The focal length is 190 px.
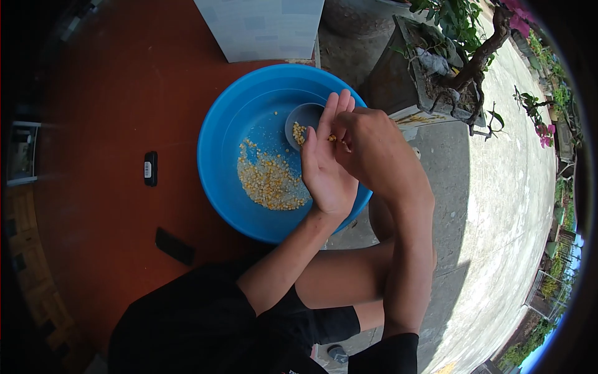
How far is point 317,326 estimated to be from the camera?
0.413 metres

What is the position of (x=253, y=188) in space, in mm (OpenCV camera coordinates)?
(-111, -8, 486)

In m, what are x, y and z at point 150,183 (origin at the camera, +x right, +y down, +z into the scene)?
(-0.462, -0.024, 0.473)

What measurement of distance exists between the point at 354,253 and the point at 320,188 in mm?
157

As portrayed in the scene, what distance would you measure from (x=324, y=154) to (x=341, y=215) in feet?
0.296

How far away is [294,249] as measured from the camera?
0.918 ft

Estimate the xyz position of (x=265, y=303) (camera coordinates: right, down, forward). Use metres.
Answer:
(-0.057, 0.203, 0.302)

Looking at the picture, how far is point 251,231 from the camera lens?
0.371 metres

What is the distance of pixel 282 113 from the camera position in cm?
48.8

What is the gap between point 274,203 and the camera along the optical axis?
49.3 centimetres

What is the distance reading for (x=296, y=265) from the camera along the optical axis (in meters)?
0.291

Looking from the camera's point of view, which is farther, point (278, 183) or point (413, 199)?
point (278, 183)

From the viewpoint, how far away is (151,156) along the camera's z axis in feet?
1.531

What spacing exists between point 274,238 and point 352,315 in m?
0.319

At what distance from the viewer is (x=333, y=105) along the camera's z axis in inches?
10.04

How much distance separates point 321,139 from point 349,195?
8.9cm

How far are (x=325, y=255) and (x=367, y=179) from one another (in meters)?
0.179

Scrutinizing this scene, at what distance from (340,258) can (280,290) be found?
0.118m

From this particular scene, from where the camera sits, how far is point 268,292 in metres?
0.294
